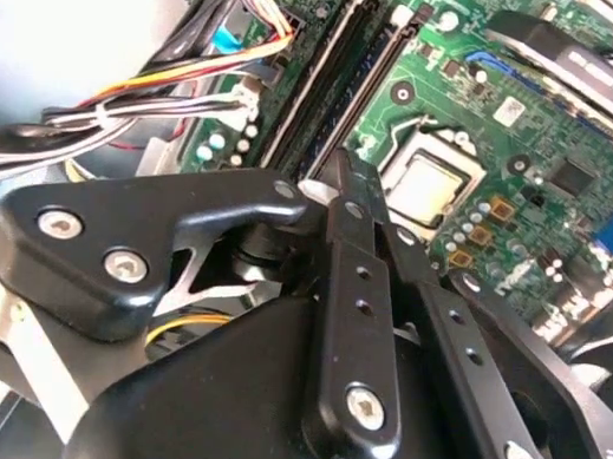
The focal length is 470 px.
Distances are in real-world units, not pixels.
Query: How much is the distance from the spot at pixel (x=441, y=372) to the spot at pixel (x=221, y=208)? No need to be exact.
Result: Around 5 cm, point to point.
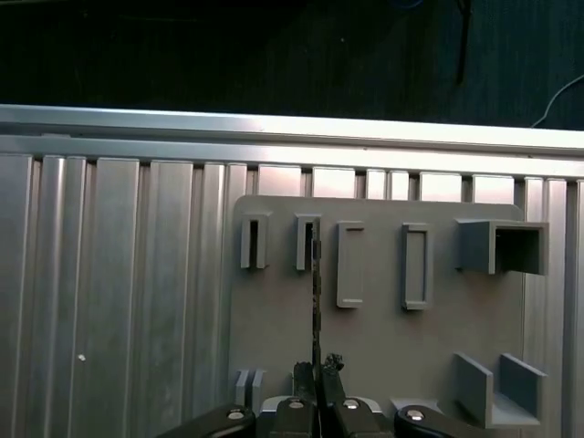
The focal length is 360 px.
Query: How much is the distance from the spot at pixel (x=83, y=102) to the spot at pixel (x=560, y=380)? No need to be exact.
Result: Around 128 cm, point to point.
